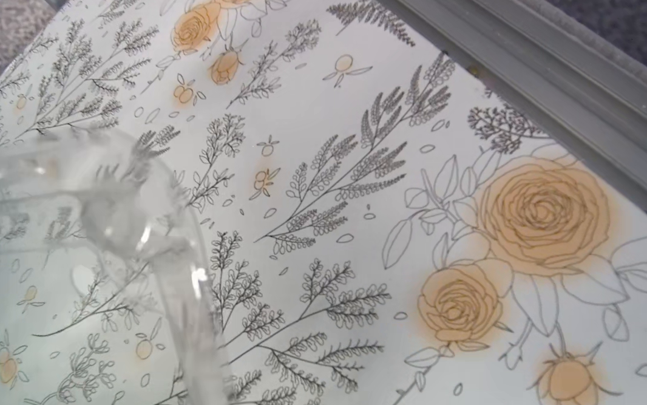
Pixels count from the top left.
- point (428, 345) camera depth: 16 centimetres
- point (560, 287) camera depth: 16 centimetres
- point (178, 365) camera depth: 17 centimetres
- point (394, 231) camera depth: 17 centimetres
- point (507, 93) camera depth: 19 centimetres
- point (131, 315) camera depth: 19 centimetres
